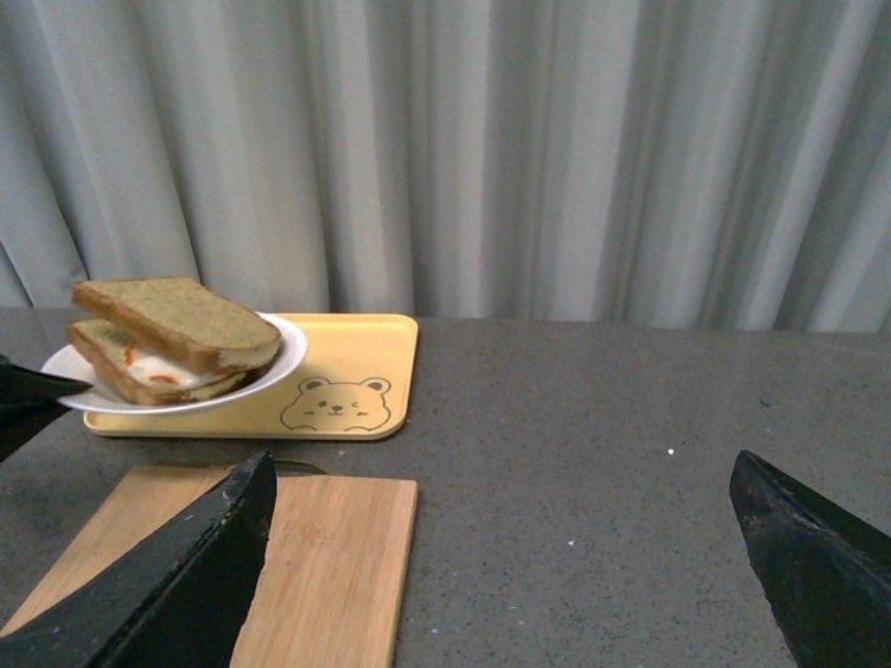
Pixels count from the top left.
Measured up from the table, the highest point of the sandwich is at 15.6 cm.
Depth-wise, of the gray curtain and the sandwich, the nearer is the sandwich.
